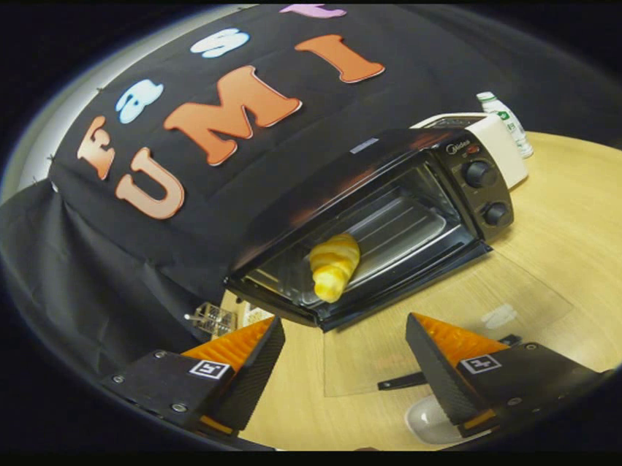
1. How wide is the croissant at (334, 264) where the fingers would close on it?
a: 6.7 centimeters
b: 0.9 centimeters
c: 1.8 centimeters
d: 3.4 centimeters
a
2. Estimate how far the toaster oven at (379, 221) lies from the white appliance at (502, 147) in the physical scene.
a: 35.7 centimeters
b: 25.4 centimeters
b
